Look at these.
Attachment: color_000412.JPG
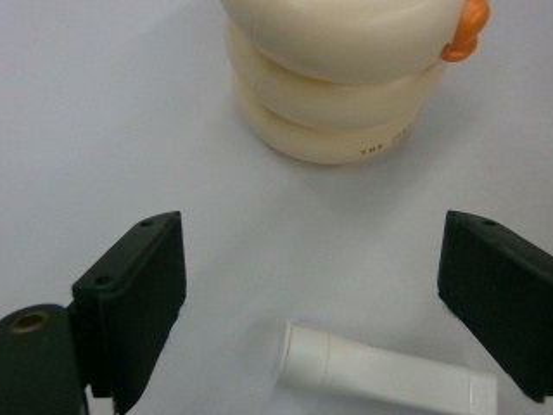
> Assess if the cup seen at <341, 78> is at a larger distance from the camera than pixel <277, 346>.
no
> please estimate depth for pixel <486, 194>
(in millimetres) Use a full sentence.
Along the camera's viewing axis, pixel <486, 194> is 196 millimeters out.
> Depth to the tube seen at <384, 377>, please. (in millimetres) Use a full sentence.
The distance between the lens and the tube seen at <384, 377> is 149 millimeters.
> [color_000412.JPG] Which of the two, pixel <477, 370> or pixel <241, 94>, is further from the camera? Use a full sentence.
In terms of distance to the camera, between pixel <477, 370> and pixel <241, 94> the larger belongs to pixel <241, 94>.
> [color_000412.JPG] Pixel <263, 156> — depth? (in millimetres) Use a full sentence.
The distance between the lens and pixel <263, 156> is 203 millimeters.
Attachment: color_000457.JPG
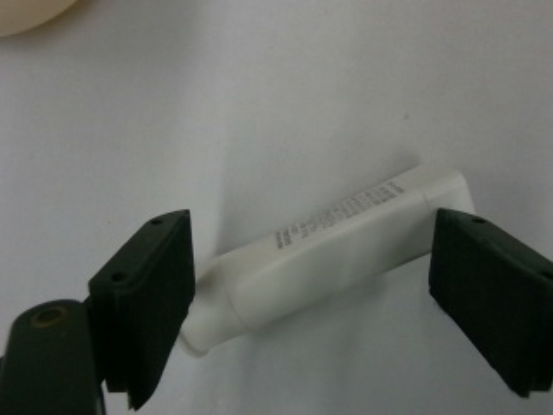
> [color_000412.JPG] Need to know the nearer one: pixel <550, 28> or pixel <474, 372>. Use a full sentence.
In the depth comparison of pixel <550, 28> and pixel <474, 372>, the closer one is pixel <474, 372>.
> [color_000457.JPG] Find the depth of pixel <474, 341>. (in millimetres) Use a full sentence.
Looking through the camera, pixel <474, 341> is about 79 millimeters away.
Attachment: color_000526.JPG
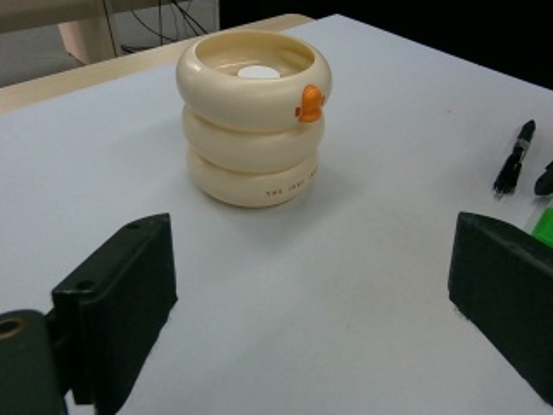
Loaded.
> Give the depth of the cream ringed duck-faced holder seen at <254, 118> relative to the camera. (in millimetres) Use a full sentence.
The range from the camera to the cream ringed duck-faced holder seen at <254, 118> is 220 millimeters.
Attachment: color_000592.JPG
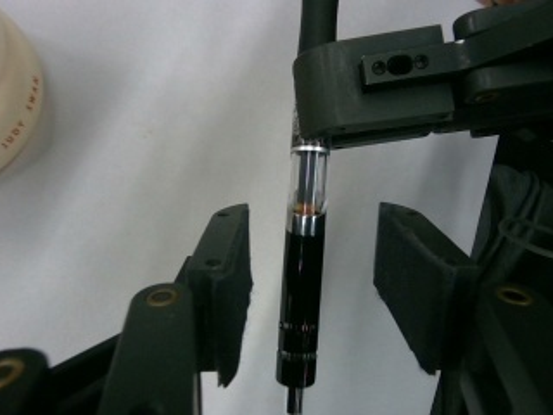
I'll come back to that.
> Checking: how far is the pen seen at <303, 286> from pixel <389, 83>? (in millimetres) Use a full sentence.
A string stretched from the pen seen at <303, 286> to pixel <389, 83> would measure 60 millimeters.
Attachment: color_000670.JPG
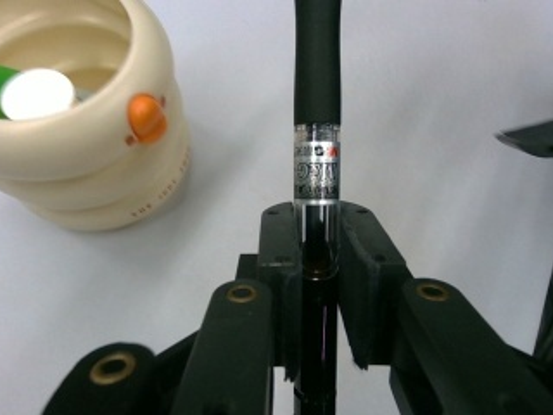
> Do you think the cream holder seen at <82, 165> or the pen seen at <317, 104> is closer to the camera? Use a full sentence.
Between the cream holder seen at <82, 165> and the pen seen at <317, 104>, the one closer to the camera is the pen.
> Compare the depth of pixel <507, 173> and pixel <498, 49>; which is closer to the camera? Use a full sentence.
Pixel <507, 173> and pixel <498, 49> differ in depth, and the closer of them is pixel <507, 173>.
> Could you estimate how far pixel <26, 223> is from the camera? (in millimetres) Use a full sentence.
The camera is separated from pixel <26, 223> by 218 millimeters.
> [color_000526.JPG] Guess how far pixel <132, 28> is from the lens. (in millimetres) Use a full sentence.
The distance between the lens and pixel <132, 28> is 2029 millimeters.
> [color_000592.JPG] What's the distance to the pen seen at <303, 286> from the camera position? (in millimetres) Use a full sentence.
The pen seen at <303, 286> lies at roughly 109 millimeters from the camera.
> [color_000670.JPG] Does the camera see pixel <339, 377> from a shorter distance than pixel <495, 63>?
yes
